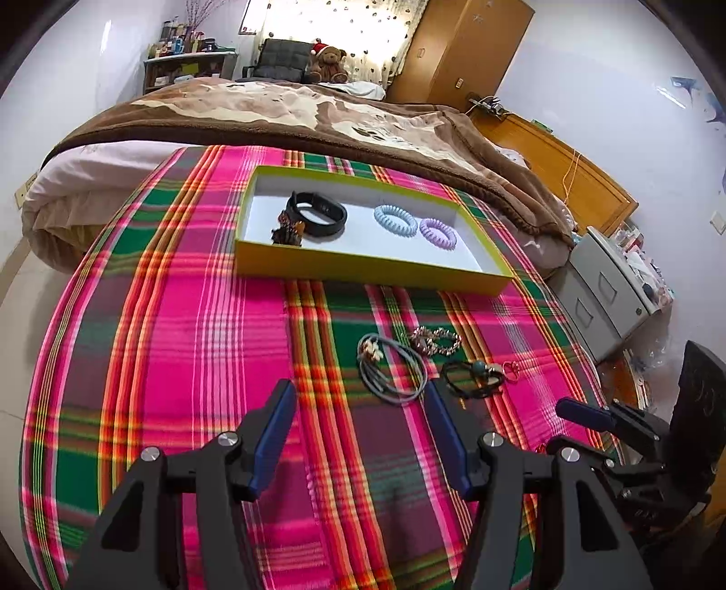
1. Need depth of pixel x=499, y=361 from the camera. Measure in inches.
About 9.1 inches
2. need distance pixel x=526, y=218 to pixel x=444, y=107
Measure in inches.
About 55.1 inches
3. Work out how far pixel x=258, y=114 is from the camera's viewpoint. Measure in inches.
About 26.5 inches
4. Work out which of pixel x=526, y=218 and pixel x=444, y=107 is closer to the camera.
Pixel x=526, y=218
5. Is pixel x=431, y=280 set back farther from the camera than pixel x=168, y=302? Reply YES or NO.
YES
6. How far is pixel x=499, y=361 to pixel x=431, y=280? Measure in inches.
About 3.9 inches
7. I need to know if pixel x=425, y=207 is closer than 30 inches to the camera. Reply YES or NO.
YES
